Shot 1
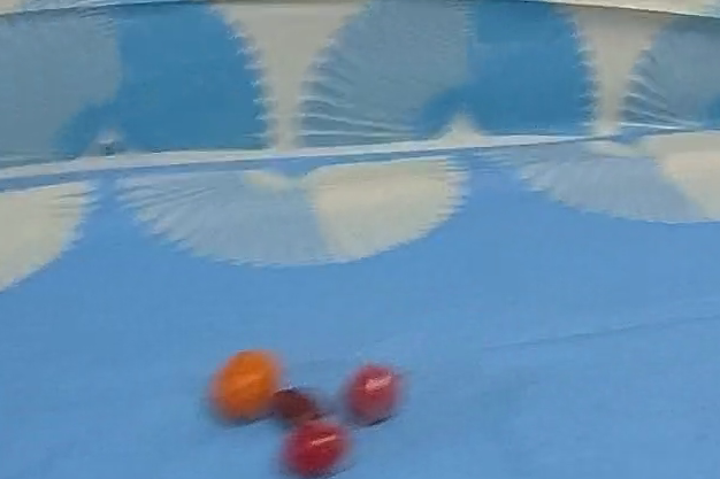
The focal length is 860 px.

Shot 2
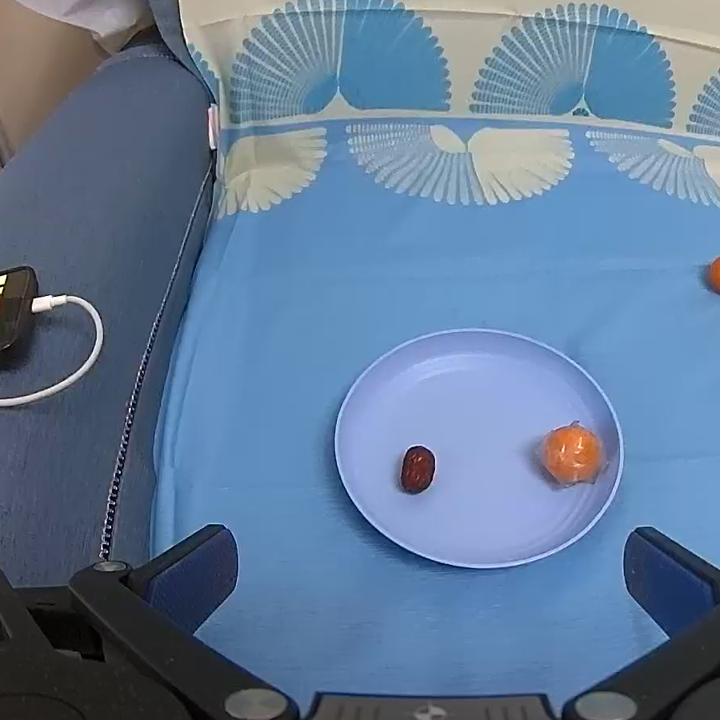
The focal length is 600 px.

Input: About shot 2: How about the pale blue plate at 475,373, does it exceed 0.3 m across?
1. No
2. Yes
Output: 1
